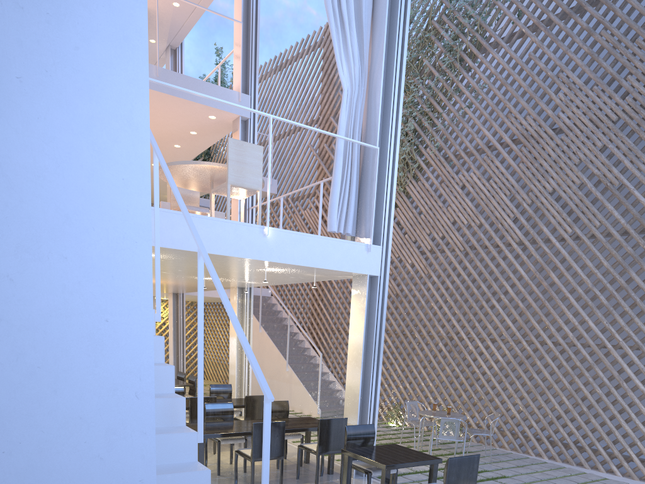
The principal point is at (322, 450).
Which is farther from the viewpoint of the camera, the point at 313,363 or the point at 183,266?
the point at 313,363

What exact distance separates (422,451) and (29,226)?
3773 millimetres

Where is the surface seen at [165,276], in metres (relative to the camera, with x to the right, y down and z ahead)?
(-1.19, -1.31, 3.93)

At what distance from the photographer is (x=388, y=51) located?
2.82m

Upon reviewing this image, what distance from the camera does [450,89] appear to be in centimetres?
445

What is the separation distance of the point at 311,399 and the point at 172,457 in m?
4.02

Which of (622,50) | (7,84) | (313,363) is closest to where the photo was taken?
(7,84)

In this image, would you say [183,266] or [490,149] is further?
[490,149]

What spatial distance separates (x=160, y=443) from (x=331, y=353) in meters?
4.69

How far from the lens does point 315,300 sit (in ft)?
20.7

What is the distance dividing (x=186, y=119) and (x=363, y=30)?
2153 millimetres

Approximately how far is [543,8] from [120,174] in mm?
4767

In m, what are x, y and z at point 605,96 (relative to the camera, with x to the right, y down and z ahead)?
(1.94, -2.42, 3.55)

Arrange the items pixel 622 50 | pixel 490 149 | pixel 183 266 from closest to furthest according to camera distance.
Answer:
pixel 183 266 < pixel 622 50 < pixel 490 149

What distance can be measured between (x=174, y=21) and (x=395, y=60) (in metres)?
3.54

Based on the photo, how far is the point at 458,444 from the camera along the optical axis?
449 centimetres

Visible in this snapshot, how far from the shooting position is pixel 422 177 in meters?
4.80

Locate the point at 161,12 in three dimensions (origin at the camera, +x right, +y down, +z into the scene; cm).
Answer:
(-152, -413, 489)

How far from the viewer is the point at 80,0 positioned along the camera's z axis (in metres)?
0.50

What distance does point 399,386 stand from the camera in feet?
17.3

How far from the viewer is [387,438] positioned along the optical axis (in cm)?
454

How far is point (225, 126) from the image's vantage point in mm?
4449
